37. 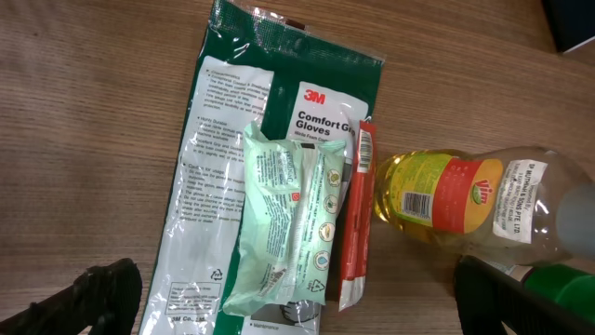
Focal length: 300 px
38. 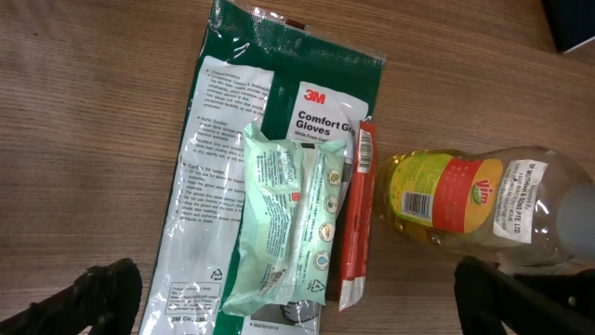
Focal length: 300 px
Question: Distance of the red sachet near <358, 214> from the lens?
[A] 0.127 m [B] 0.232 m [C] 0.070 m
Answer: B

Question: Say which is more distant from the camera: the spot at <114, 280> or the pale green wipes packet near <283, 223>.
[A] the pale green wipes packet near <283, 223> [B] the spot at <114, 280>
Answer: A

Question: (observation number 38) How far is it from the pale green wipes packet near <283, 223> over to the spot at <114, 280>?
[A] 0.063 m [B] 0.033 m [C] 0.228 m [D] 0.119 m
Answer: D

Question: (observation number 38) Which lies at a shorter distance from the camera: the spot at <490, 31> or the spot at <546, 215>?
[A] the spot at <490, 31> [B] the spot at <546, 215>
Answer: B

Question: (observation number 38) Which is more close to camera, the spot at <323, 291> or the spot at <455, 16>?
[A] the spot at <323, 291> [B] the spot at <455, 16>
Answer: A

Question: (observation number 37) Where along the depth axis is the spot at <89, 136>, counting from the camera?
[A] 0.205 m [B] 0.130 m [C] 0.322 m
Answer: A

